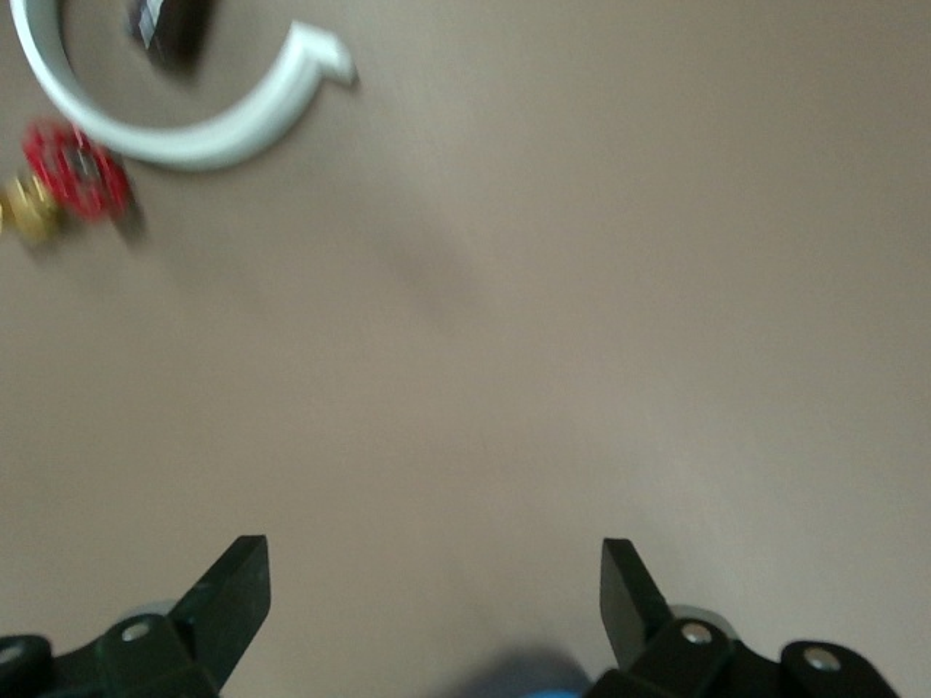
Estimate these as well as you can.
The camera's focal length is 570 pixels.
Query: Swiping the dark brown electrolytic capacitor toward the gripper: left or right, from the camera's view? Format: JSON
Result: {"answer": "right"}
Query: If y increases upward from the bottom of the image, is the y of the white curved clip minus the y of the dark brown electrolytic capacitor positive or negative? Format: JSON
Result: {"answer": "negative"}
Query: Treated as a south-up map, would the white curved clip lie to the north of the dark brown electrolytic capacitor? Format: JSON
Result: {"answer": "yes"}
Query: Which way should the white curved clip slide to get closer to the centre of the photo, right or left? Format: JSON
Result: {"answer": "right"}
